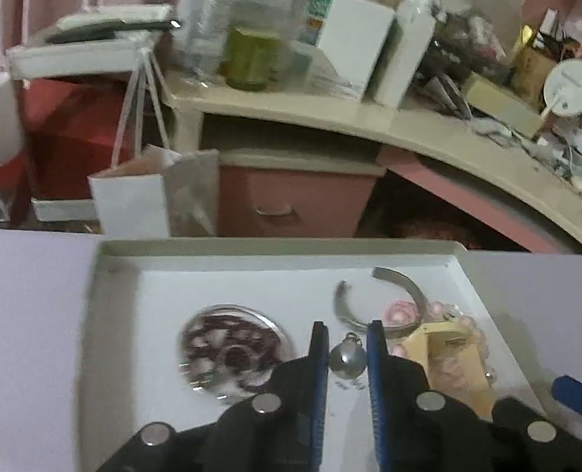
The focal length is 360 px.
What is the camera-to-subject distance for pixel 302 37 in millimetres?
562

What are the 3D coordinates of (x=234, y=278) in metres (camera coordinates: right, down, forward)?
(-0.040, 0.030, 0.255)

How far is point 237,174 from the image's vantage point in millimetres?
601

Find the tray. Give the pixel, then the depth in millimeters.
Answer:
(125, 267), 236 millimeters

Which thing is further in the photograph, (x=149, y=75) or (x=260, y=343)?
(x=149, y=75)

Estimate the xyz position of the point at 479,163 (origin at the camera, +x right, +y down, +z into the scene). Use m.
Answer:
(0.330, -0.133, 0.573)

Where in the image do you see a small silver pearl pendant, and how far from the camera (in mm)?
(348, 360), 114 mm

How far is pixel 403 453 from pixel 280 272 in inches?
8.26

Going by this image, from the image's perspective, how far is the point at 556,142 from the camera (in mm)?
735

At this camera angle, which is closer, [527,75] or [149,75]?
[149,75]

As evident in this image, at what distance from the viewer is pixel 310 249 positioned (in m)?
0.269

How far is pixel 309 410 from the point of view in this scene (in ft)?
0.250

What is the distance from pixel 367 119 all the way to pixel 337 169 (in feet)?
0.350

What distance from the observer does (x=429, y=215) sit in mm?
955

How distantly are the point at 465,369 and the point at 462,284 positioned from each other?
0.330 feet

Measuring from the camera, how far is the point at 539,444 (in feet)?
0.163

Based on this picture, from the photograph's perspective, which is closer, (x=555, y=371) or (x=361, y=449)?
(x=361, y=449)

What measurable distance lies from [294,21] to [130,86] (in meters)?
0.291

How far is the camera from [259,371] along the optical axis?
0.205 m
